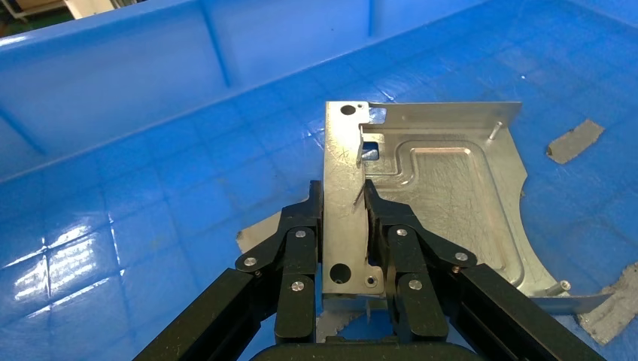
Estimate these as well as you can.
Input: Give me the depth of the spot at (224, 185).
(A) 263 millimetres (B) 466 millimetres
Output: A
Input: Give me the depth of the spot at (22, 60).
(A) 428 millimetres (B) 825 millimetres (C) 222 millimetres
Output: C
Input: Give me the depth of the spot at (62, 160).
(A) 286 millimetres (B) 136 millimetres
Output: A
